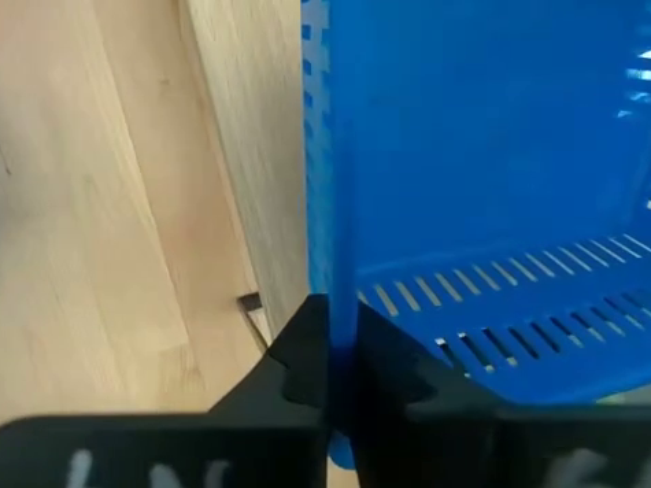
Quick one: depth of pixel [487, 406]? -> About 0.061 metres from the camera.
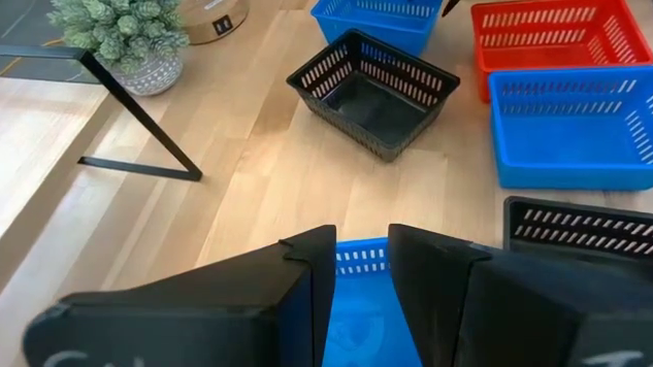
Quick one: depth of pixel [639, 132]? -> About 0.374 metres from the camera.
